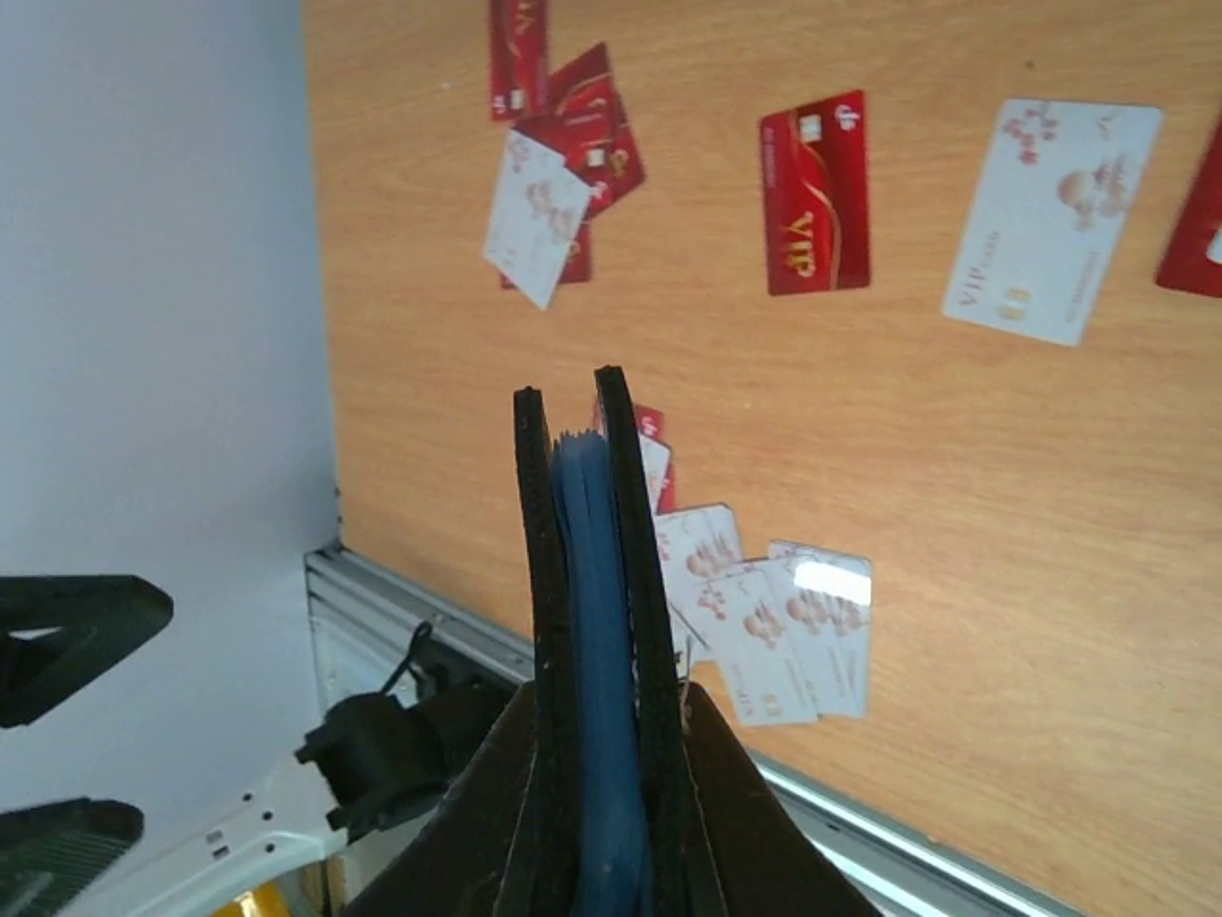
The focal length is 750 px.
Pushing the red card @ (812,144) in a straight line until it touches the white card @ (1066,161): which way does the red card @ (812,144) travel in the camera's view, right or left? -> right
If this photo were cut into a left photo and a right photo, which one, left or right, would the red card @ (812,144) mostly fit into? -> right
